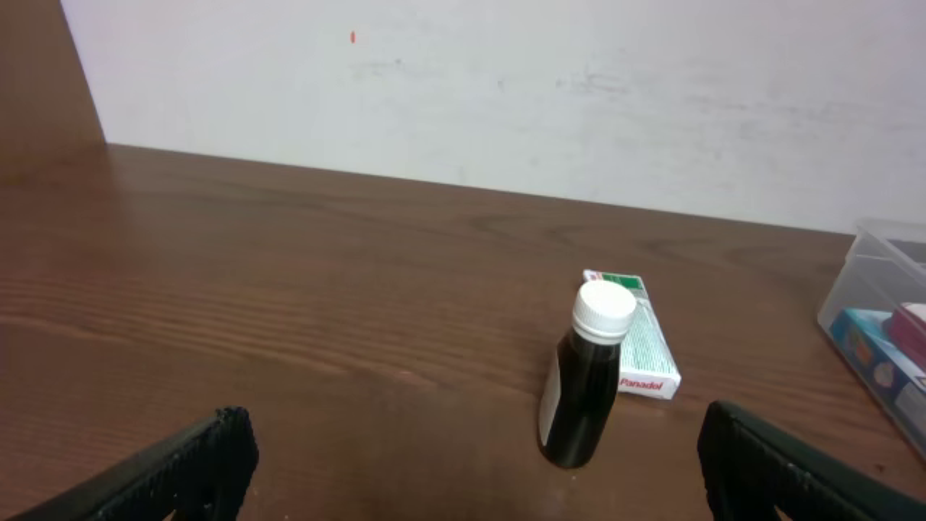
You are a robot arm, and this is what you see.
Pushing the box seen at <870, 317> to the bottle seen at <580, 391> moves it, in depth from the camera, closer
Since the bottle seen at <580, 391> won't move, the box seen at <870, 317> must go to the left in the image to meet it.
